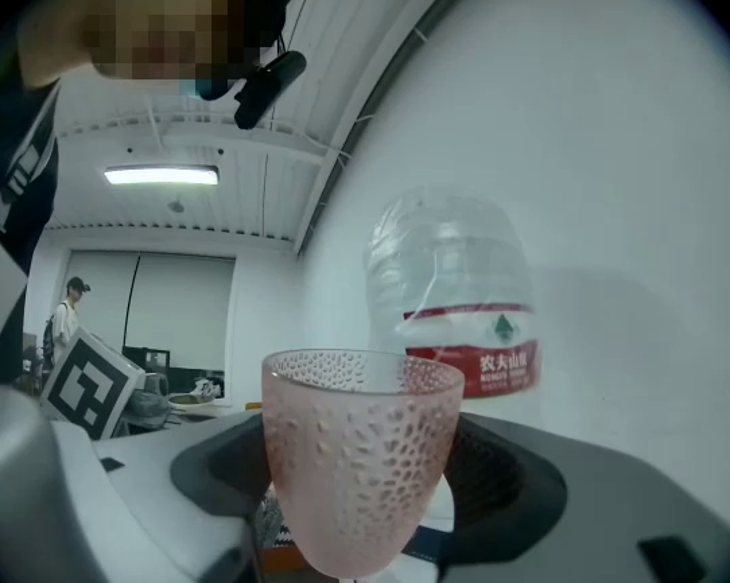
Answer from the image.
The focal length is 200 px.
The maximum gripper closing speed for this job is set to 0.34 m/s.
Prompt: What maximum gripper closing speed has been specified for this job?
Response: 0.34 m/s

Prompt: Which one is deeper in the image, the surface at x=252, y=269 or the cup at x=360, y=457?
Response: surface at x=252, y=269

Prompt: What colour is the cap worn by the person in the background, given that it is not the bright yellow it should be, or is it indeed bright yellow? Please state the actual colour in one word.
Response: Black

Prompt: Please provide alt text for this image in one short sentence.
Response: A gripper holds a translucent pink cup near a large clear plastic water bottle in a white-walled room.

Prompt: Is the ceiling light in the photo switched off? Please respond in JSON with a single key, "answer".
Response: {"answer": "no"}

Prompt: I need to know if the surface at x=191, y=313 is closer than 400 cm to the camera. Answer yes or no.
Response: Yes.

